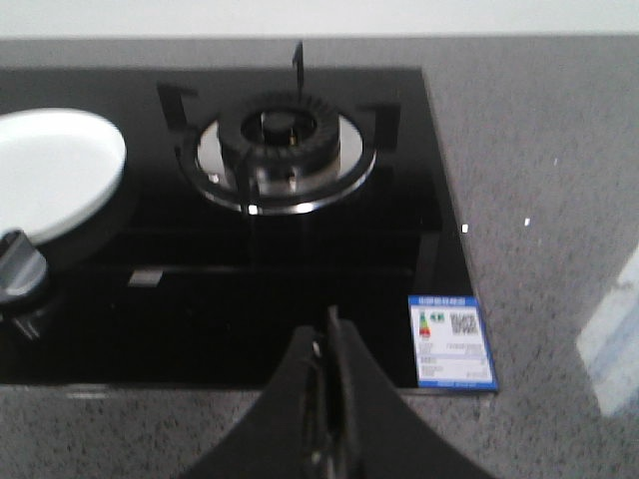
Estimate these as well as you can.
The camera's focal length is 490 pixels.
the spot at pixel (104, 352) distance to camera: 31.8 centimeters
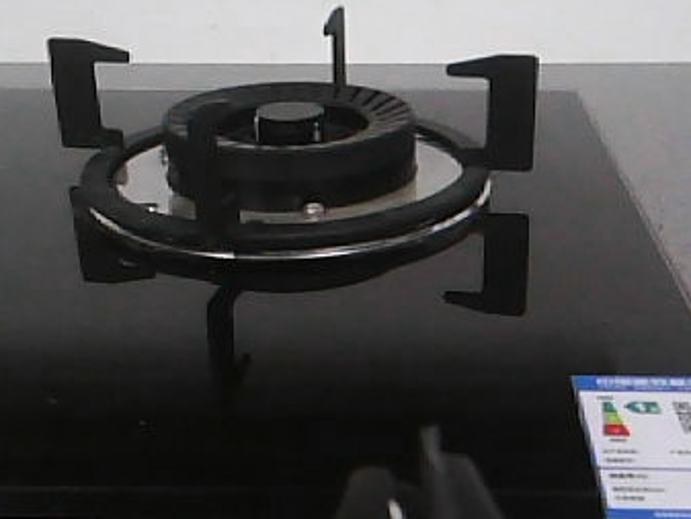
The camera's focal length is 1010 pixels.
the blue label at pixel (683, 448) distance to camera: 26.1 centimeters
